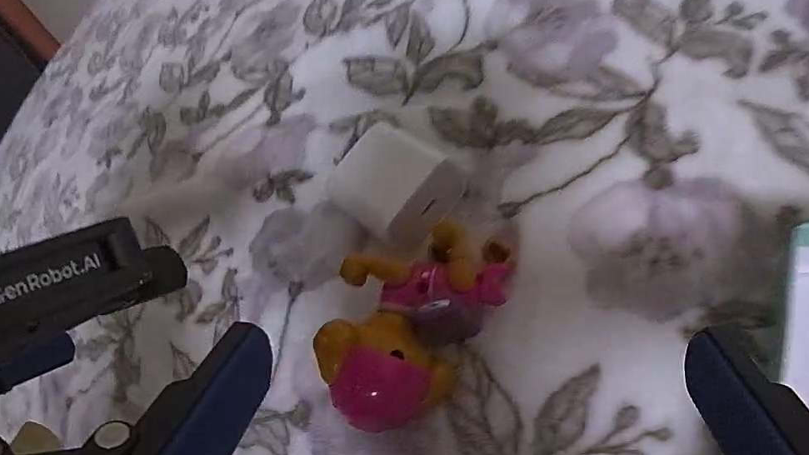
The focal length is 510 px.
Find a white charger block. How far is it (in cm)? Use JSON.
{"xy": [392, 182], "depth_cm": 19.6}
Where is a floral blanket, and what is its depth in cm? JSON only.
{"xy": [661, 62], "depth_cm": 21.6}
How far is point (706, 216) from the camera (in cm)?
17.7
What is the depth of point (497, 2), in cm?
26.2
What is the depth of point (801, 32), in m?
0.200
